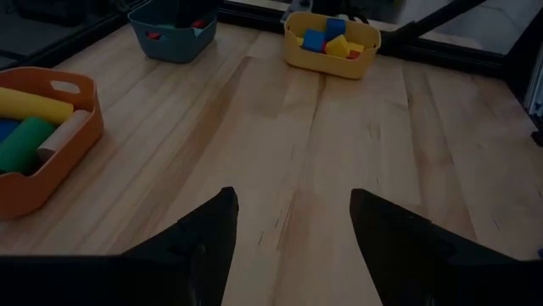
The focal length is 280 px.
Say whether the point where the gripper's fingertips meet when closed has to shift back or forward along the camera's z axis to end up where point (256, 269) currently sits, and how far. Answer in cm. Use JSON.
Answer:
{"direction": "forward", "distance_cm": 11.8}

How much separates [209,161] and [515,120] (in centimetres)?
46.4

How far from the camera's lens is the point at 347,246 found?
0.817 ft

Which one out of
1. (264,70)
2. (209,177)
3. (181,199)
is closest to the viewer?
(181,199)

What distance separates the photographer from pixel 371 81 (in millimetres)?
457

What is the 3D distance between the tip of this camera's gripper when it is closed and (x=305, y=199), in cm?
17.4

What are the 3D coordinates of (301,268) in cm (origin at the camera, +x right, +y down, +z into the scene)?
(2.4, 9.5, 23.1)

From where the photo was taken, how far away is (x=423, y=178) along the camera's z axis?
31.6cm

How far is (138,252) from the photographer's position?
0.195ft

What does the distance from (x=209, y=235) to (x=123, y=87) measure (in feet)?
1.264

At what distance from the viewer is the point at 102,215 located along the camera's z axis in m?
0.246

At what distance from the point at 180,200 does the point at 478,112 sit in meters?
0.454

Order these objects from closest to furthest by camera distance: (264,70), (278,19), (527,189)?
(527,189) → (264,70) → (278,19)

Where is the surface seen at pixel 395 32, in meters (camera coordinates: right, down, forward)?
(0.230, -0.232, 0.514)

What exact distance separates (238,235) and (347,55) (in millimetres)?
345

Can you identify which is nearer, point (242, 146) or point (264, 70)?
point (242, 146)

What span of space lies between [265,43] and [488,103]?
393 mm

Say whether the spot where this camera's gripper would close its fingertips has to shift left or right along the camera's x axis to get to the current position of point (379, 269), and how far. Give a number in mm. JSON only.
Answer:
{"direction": "right", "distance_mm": 23}

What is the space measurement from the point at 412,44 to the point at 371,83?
0.163 m

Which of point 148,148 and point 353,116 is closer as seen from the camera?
point 148,148

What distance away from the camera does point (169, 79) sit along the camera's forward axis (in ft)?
1.327

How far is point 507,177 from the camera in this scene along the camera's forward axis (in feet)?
1.090

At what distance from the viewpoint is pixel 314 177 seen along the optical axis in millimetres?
302

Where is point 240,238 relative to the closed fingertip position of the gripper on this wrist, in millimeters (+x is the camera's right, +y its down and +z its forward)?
(-39, 54, 135)

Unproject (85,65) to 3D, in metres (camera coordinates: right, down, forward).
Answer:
(-0.283, -0.136, 0.410)

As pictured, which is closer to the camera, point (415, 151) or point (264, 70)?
point (415, 151)

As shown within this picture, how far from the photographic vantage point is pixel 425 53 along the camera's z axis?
516 mm
